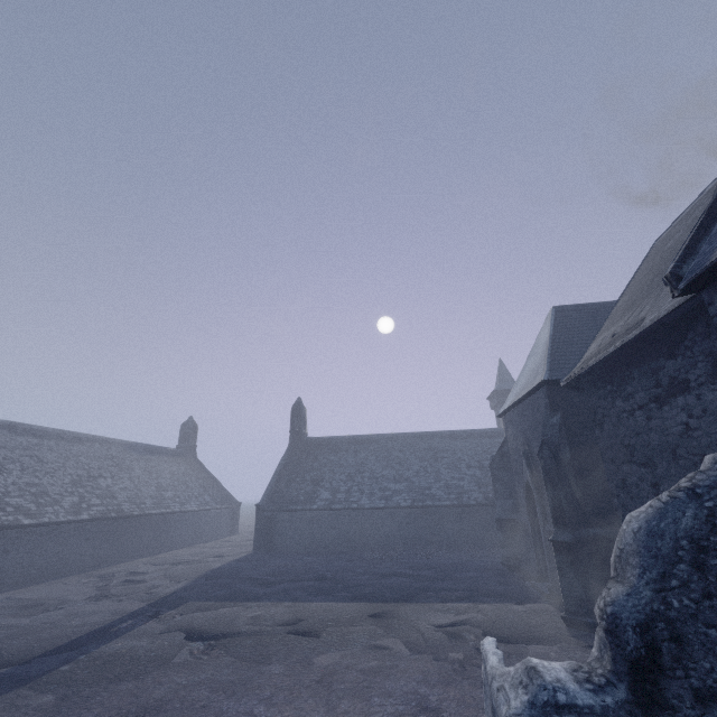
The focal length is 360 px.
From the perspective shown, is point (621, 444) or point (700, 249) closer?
point (700, 249)

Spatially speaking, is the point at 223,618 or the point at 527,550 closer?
the point at 223,618

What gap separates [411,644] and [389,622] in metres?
1.90

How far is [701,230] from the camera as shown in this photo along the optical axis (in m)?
6.25

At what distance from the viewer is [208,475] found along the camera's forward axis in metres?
41.3

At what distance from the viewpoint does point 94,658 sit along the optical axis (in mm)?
9539

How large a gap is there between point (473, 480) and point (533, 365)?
14.2m

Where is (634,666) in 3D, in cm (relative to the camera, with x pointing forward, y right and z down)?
(364, 280, 312)

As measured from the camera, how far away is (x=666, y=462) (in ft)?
26.4

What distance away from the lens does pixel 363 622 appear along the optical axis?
1153 centimetres

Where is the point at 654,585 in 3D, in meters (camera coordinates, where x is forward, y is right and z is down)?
(3.84, 3.17, 2.43)

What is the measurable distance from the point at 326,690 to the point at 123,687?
4592mm

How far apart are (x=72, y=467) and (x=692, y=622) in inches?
1257

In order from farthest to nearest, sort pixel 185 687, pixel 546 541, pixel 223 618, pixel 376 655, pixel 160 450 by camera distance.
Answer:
pixel 160 450, pixel 546 541, pixel 223 618, pixel 376 655, pixel 185 687

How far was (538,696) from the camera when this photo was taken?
12.3 feet

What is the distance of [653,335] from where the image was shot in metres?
8.12

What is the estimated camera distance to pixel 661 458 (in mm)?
8180

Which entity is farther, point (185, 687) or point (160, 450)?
point (160, 450)

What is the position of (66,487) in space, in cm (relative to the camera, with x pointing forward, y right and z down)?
(2280, -1856, 823)

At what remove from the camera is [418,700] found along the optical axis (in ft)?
23.4

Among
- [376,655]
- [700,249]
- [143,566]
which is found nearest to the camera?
[700,249]

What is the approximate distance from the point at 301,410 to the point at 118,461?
1591 cm

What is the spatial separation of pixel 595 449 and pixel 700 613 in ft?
33.1
